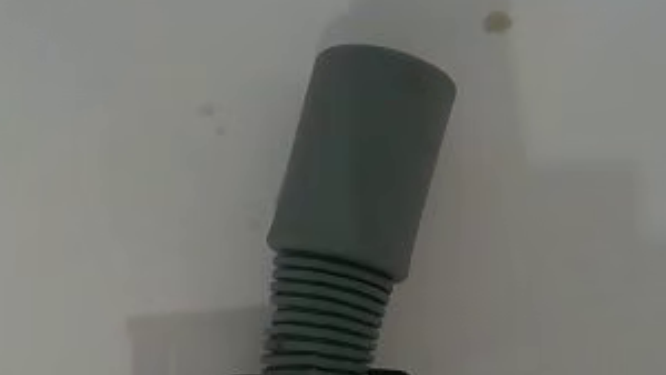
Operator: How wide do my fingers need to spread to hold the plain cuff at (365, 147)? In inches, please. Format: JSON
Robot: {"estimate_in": 1.0}
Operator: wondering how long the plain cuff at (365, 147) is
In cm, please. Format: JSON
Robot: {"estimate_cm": 3.9}
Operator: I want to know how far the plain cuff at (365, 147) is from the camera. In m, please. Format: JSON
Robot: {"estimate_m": 0.158}
